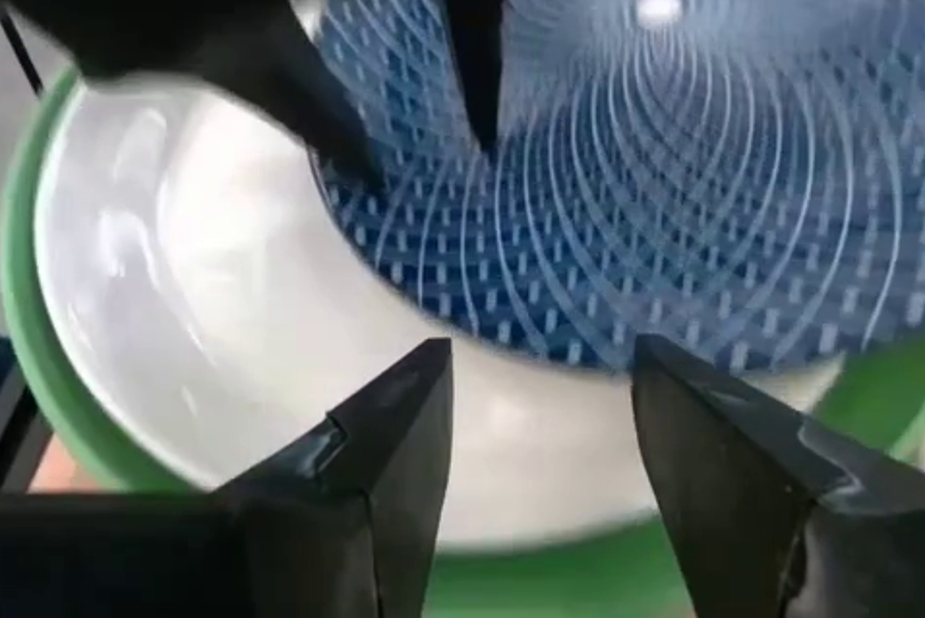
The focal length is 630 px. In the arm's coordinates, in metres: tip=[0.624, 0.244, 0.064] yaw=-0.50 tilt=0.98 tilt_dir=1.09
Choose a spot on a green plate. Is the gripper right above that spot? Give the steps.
Green plate: at (29, 289)
Where the gripper would land: (531, 466)
Error right in the picture ~ -0.131 m
Error up in the picture ~ 0.041 m
Picture right, in the arm's axes = (cos(yaw), sin(yaw)) = (cos(-0.50), sin(-0.50)) = (0.878, -0.479)
Picture up, in the arm's axes = (-sin(yaw), cos(yaw)) = (0.479, 0.878)
Move = error right * picture right + error up * picture up = -0.131 * (0.878, -0.479) + 0.041 * (0.479, 0.878) = (-0.095, 0.099) m
New position = tip + move = (0.624, 0.244) + (-0.095, 0.099) = (0.529, 0.343) m
Length of the move = sqrt((-0.095)**2 + 0.099**2) = 0.137 m
Lined up (within 0.02 m)? 0.137 >= 0.02, so no
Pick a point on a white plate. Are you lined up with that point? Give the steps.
White plate: at (194, 289)
Where the gripper would land: (531, 466)
Error right in the picture ~ -0.099 m
Error up in the picture ~ 0.056 m
Picture right, in the arm's axes = (cos(yaw), sin(yaw)) = (cos(-0.50), sin(-0.50)) = (0.878, -0.479)
Picture up, in the arm's axes = (-sin(yaw), cos(yaw)) = (0.479, 0.878)
Move = error right * picture right + error up * picture up = -0.099 * (0.878, -0.479) + 0.056 * (0.479, 0.878) = (-0.060, 0.097) m
New position = tip + move = (0.624, 0.244) + (-0.060, 0.097) = (0.564, 0.341) m
Length of the move = sqrt((-0.060)**2 + 0.097**2) = 0.114 m
Lined up (within 0.02 m)? 0.114 >= 0.02, so no
